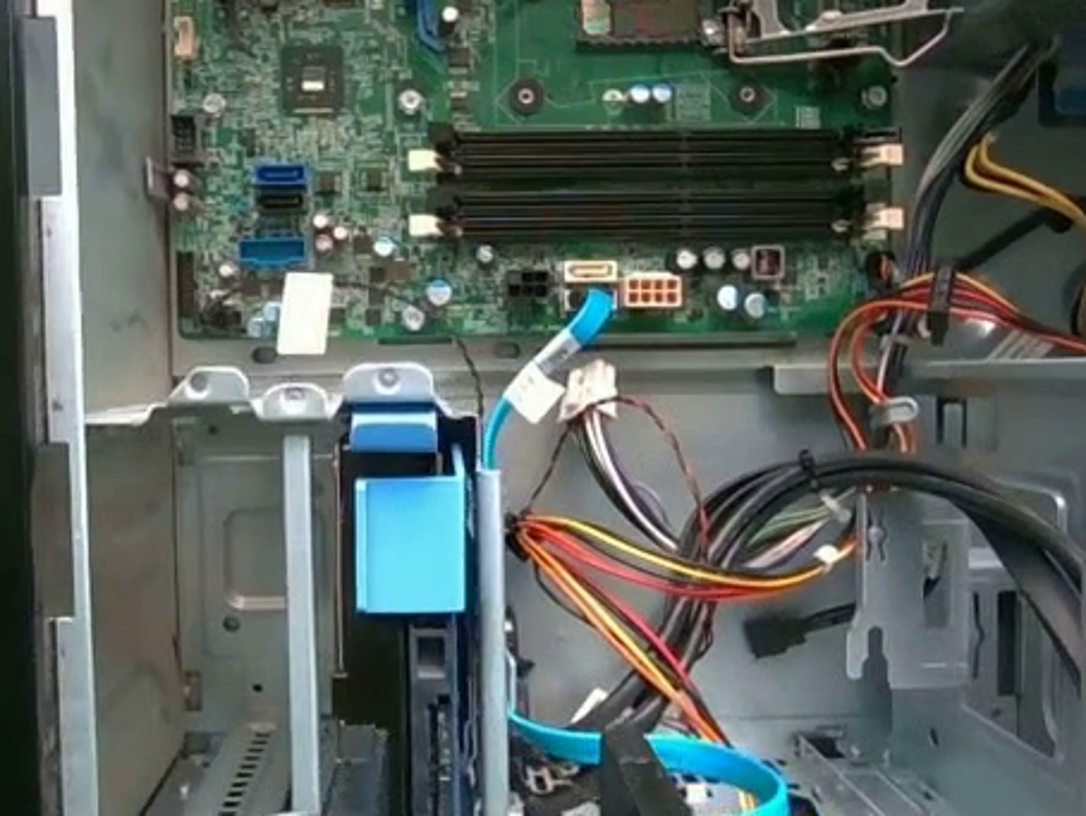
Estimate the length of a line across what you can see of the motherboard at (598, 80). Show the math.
Real span ~ 24.2 cm
Edge pixels: (171, 80), (891, 80)
Span in pixels = 891 - 171 = 720 px
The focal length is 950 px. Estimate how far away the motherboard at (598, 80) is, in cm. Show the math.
Distance = focal length * real span / span in pixels = 950 * 24.2 / 720 = 31.9 cm
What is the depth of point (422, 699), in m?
0.188
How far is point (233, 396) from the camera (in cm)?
17.8
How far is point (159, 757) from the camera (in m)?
0.282
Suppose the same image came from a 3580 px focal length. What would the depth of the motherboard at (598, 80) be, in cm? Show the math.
Distance = focal length * real span / span in pixels = 3580 * 24.2 / 720 = 120.3 cm
